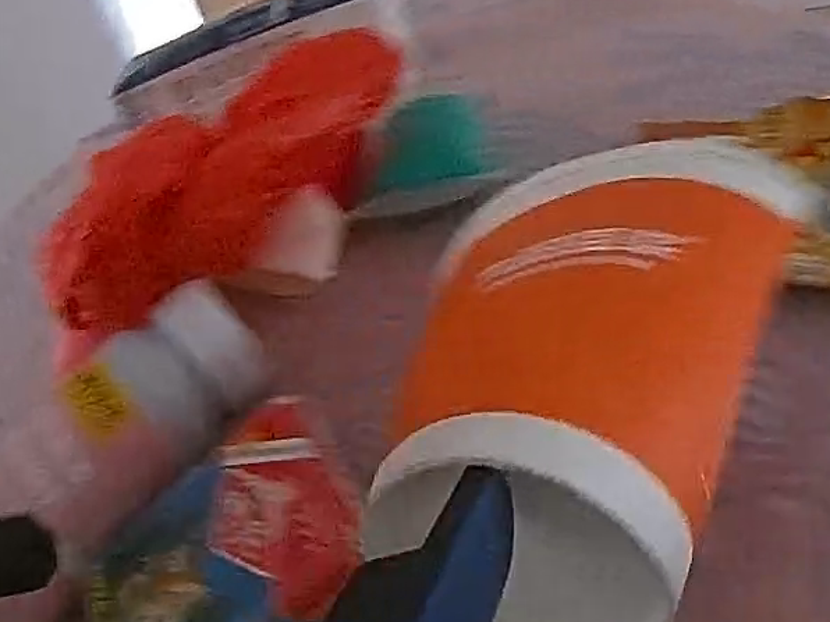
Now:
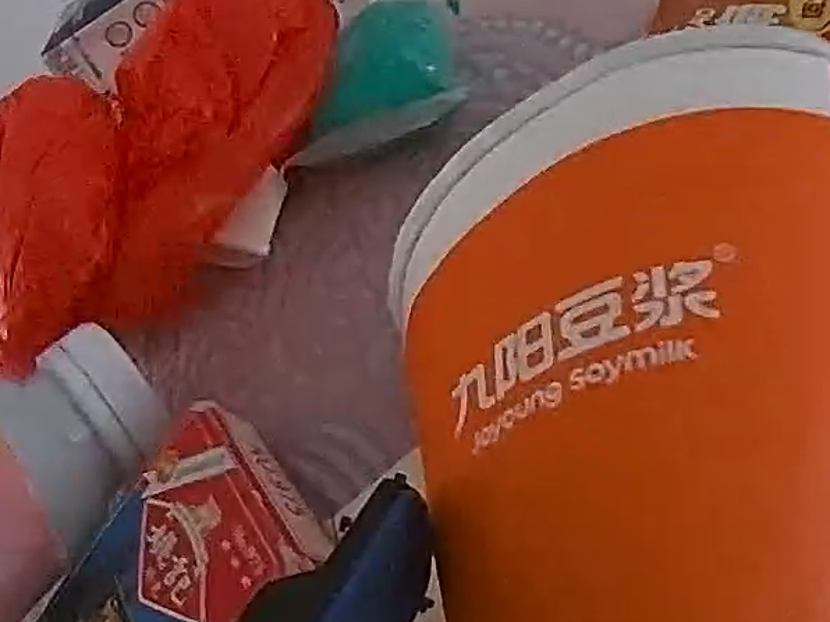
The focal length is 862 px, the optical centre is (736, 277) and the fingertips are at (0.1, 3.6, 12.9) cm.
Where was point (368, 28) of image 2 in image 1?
[421, 113]
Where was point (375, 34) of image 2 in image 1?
[427, 118]
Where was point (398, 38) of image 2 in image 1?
[446, 124]
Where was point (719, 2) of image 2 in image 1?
[697, 131]
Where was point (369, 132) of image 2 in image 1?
[416, 199]
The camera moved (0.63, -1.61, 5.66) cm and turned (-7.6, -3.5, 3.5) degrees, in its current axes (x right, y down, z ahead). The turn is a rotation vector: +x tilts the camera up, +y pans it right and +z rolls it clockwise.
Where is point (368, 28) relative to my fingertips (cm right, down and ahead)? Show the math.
Match in image 1: (421, 113)
Lens distortion: too large to triangulate
Depth by eye ≈ 21.1 cm
Right of the camera ≈ -10.0 cm
Down from the camera ≈ -6.8 cm
From the fingertips = (right, down, depth) - fingertips = (-10.0, -6.8, 21.1) - (0.1, 3.6, 12.9) = (-10.1, -10.4, 8.2) cm
Between the fingers? no
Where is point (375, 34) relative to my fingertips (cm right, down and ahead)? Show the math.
Match in image 1: (427, 118)
Lens distortion: too large to triangulate
Depth by eye ≈ 20.9 cm
Right of the camera ≈ -9.7 cm
Down from the camera ≈ -6.5 cm
From the fingertips = (right, down, depth) - fingertips = (-9.7, -6.5, 20.9) - (0.1, 3.6, 12.9) = (-9.8, -10.1, 8.0) cm
Between the fingers? no
